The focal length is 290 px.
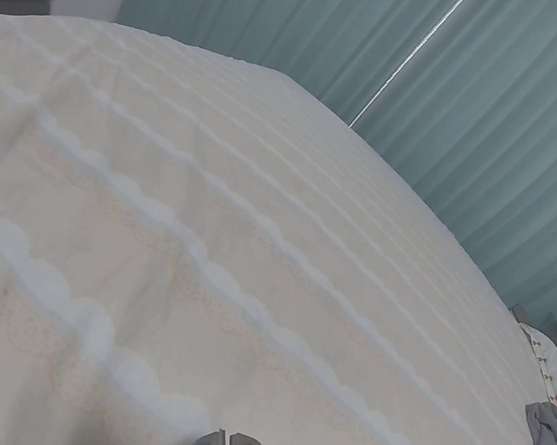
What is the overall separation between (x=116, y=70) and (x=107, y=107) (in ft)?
0.359

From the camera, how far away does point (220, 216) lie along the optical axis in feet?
0.683

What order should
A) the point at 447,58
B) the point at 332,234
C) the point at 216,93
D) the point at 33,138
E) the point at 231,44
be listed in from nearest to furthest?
1. the point at 33,138
2. the point at 332,234
3. the point at 216,93
4. the point at 447,58
5. the point at 231,44

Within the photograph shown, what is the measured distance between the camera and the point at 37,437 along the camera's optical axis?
5.8 cm

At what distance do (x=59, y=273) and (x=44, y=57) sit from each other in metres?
0.267

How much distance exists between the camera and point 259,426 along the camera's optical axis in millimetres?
114

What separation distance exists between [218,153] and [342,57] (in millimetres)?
1440

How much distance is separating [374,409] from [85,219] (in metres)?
0.214

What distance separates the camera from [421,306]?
350 millimetres

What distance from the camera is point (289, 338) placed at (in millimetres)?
167

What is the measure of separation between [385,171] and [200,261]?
0.899m

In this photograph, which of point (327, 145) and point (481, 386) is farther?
point (327, 145)

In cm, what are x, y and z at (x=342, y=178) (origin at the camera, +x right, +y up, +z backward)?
(10.6, 7.5, -50.3)

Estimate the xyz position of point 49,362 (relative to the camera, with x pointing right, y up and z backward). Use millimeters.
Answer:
(-83, -48, -78)

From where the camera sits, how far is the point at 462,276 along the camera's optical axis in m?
0.708

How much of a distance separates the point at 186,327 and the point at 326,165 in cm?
41.5

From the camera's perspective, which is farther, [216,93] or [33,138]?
[216,93]

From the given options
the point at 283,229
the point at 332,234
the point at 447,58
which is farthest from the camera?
the point at 447,58

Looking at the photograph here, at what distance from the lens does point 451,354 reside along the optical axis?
324 millimetres

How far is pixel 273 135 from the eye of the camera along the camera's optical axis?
0.431m

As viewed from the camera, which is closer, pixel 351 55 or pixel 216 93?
pixel 216 93

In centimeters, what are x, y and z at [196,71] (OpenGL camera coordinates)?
(-12.5, 25.3, -46.3)

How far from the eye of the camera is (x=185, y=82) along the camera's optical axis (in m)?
0.388
